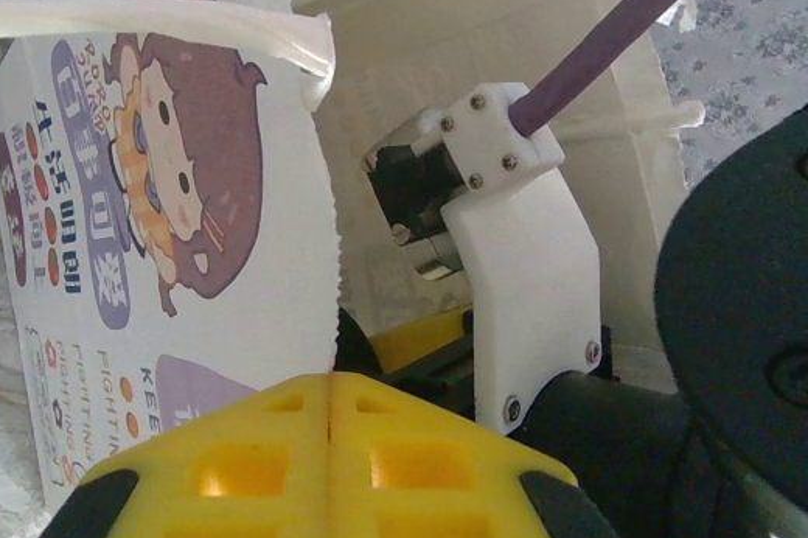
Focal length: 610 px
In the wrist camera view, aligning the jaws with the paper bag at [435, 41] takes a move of 4.2 cm right and 2.0 cm up.
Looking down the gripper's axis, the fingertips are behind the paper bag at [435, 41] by 16.5 cm.
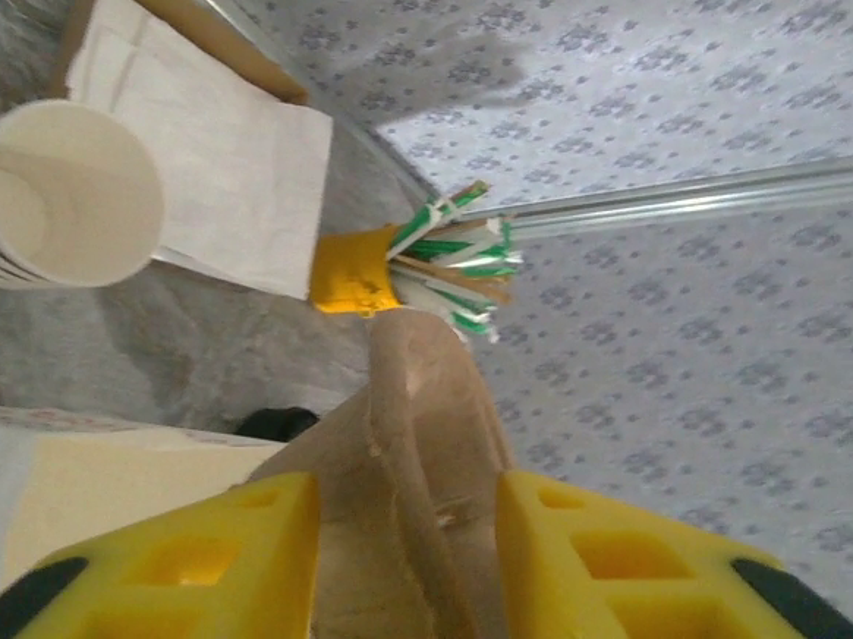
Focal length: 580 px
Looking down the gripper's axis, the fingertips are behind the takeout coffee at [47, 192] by 26.6 cm.
